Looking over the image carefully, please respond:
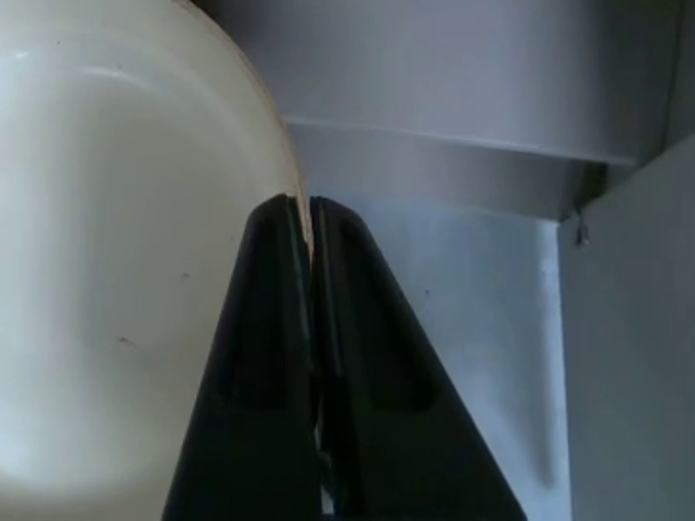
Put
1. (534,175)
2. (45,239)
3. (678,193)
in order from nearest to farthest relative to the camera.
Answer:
(45,239)
(678,193)
(534,175)

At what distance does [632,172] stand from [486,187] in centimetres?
26.2

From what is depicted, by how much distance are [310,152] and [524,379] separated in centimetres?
42.9

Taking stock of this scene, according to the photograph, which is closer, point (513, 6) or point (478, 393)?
point (513, 6)

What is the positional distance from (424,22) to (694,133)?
0.240m

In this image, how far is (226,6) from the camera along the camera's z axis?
1.924 ft

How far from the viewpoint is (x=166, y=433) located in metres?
0.174

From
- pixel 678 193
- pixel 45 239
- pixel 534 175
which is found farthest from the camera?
pixel 534 175

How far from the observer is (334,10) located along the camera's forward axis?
57.7 centimetres

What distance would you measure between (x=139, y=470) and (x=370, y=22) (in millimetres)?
490

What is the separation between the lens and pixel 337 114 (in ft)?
1.869

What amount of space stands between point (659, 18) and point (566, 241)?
28.0cm

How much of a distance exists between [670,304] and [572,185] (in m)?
0.351

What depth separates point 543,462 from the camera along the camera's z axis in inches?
35.97

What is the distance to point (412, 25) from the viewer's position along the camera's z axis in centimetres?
56.8

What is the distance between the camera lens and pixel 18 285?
178mm

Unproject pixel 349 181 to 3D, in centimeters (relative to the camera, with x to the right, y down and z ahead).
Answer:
(0.0, -10.5, 84.7)

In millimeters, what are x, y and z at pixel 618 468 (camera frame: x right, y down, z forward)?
(233, 181, 600)

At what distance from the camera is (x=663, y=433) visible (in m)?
0.497

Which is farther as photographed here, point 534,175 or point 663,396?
point 534,175

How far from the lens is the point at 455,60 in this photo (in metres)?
0.560

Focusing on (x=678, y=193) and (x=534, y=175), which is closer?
(x=678, y=193)

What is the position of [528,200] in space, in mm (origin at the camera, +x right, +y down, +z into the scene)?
(218, -75, 817)
